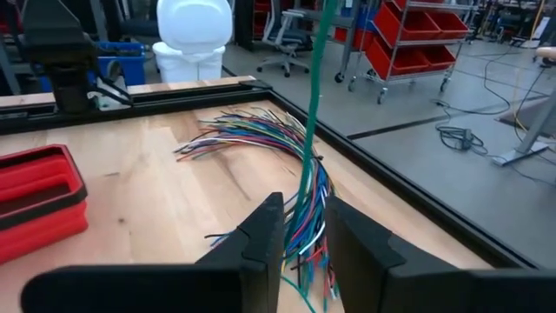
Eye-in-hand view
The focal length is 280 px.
What depth would a depth sensor at the camera report for pixel (519,288)? 0.1 feet
What depth would a depth sensor at the camera report for pixel (423,209)? 1.1 feet
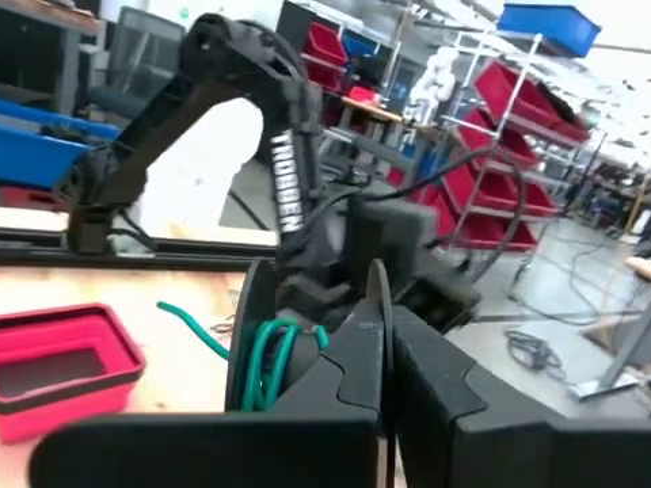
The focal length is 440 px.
What depth would a depth sensor at the camera report for the red box at (42,355)? 1.4 feet
What depth would a depth sensor at the camera report for pixel (324,369)? 0.2 feet
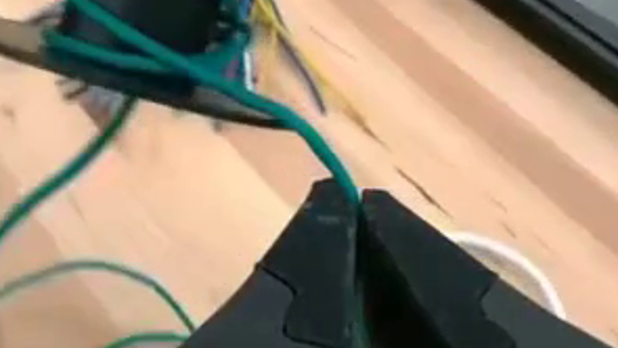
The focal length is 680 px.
What depth would a depth sensor at the camera report for pixel (3,284)? 0.9 feet
What depth would a depth sensor at the camera report for pixel (338,332)? 0.2 feet
